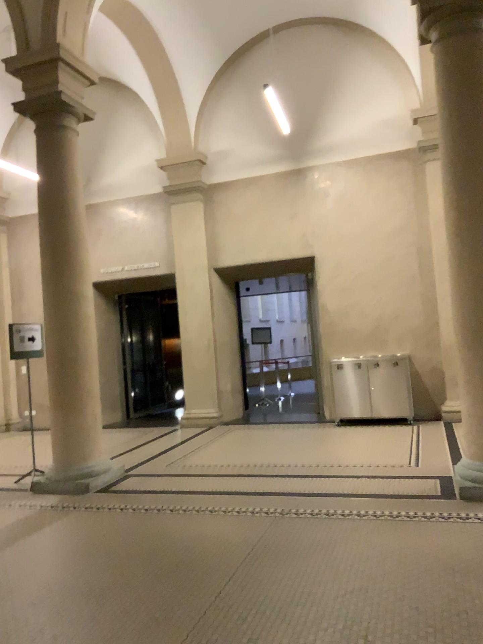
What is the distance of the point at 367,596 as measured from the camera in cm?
292

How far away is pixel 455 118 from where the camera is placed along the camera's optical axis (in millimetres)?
4629

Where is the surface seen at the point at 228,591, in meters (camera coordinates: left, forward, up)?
(0.07, 3.10, -1.59)

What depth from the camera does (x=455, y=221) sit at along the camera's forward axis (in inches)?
184

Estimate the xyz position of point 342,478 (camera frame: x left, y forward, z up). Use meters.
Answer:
(-0.94, 4.98, -1.51)

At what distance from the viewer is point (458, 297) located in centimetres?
481

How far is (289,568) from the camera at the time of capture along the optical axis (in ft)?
10.9

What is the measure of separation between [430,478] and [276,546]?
1.82 metres

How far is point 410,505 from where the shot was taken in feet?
14.1

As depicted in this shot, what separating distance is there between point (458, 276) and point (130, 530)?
349 cm

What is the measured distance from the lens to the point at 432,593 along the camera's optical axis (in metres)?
2.92

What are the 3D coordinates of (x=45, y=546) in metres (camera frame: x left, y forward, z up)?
(1.46, 4.04, -1.73)

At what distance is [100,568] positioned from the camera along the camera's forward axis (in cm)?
356

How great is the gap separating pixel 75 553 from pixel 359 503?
88.4 inches

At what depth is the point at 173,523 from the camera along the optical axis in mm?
4328
